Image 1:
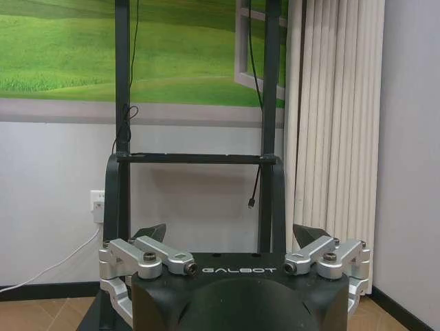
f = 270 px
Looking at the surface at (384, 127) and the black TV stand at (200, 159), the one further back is the surface at (384, 127).
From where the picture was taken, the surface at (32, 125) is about 989 mm away.
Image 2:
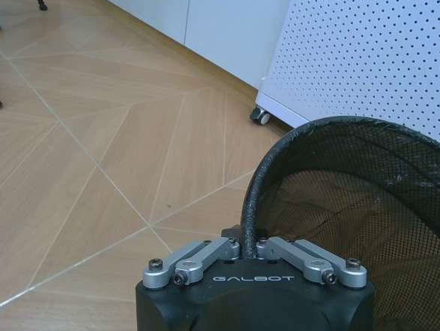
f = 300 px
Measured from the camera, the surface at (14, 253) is 471 mm away.
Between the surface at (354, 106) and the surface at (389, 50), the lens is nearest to the surface at (389, 50).
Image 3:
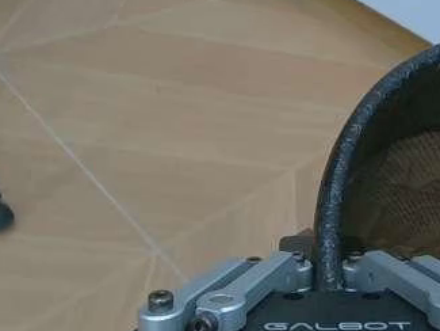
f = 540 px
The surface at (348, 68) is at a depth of 854 mm.
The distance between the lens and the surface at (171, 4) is 927 mm.
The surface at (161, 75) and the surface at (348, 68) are 305 mm apart.
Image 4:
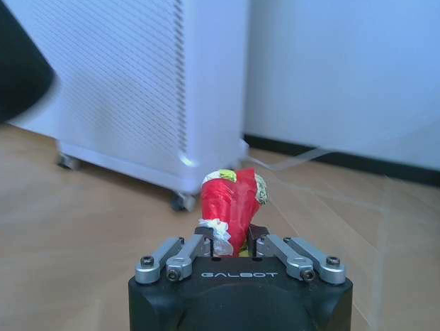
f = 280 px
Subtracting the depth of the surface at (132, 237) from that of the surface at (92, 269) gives -92 mm.
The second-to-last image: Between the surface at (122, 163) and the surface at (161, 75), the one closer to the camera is the surface at (122, 163).
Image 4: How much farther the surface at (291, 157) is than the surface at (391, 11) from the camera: 287 mm.
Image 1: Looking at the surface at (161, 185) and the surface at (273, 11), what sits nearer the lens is the surface at (273, 11).
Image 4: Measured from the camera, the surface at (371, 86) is 875 mm away.
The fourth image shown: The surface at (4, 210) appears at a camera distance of 707 mm.
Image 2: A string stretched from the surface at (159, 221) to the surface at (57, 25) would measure 1117 mm.
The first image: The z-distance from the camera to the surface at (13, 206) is 1009 mm.
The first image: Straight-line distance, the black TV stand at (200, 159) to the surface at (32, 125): 676 mm.
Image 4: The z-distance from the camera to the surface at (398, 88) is 838 mm.
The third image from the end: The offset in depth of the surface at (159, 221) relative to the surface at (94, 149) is -124 mm.
